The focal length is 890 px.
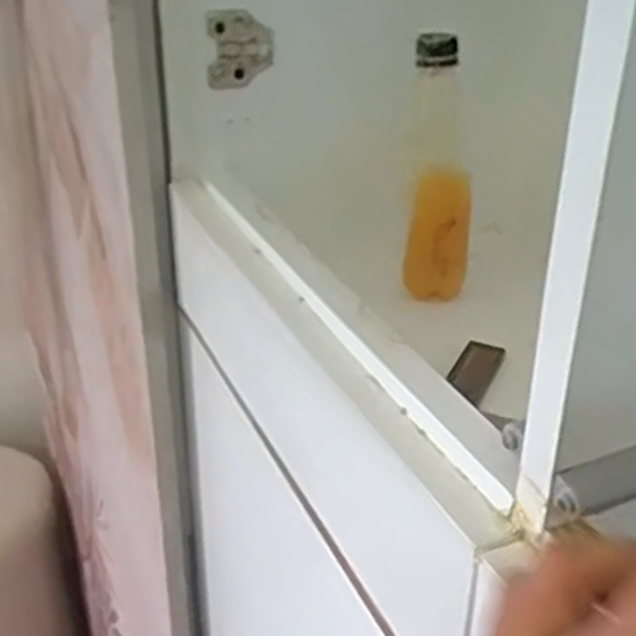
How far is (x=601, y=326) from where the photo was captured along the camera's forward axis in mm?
294

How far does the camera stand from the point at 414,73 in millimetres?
625

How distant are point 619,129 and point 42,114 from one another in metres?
0.940

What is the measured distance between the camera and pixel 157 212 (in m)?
0.689

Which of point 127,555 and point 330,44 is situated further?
point 127,555

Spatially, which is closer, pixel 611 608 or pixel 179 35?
pixel 611 608

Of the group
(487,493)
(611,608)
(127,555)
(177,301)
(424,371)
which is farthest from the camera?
(127,555)

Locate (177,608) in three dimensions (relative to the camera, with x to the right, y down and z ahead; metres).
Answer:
(-0.143, 0.296, 0.900)

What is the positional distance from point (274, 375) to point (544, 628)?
55.1 centimetres

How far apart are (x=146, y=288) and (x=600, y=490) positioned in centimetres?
48.2

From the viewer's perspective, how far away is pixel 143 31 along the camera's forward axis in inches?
24.59

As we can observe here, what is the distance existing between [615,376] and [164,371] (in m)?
0.515

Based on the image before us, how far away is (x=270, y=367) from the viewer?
2.579 feet

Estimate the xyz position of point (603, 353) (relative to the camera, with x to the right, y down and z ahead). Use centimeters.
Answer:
(9.7, 1.2, 30.0)

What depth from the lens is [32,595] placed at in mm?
1614

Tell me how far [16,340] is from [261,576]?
0.802 m

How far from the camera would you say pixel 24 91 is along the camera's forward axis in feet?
3.495

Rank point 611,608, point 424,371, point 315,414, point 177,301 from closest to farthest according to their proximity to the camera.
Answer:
point 611,608 → point 424,371 → point 177,301 → point 315,414

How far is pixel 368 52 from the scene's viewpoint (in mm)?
630

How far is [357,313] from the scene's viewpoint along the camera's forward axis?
479 mm

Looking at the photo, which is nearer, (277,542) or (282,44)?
(282,44)

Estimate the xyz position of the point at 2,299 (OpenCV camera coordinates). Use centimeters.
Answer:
(-48.8, -2.8, 137.1)

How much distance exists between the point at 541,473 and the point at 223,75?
1.372ft
